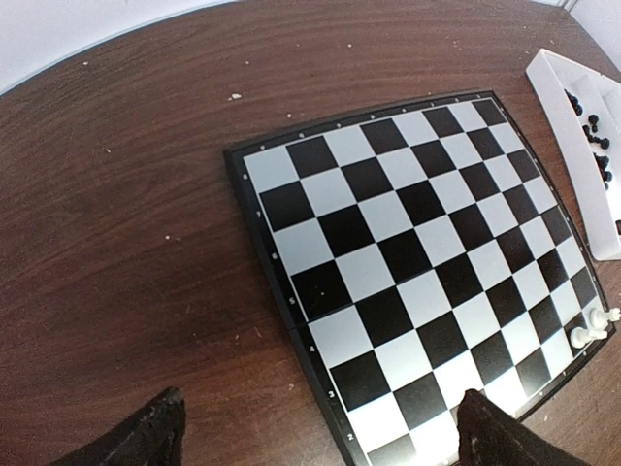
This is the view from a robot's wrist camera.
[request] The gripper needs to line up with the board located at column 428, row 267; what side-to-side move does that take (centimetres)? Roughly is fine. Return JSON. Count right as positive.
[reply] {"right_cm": 7}
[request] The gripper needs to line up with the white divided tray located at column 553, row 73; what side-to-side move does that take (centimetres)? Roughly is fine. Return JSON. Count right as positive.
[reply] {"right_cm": 28}
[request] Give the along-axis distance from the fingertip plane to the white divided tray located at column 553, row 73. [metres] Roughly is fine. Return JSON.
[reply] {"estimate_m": 0.28}
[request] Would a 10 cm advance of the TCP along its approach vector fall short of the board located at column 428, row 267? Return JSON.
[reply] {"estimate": true}
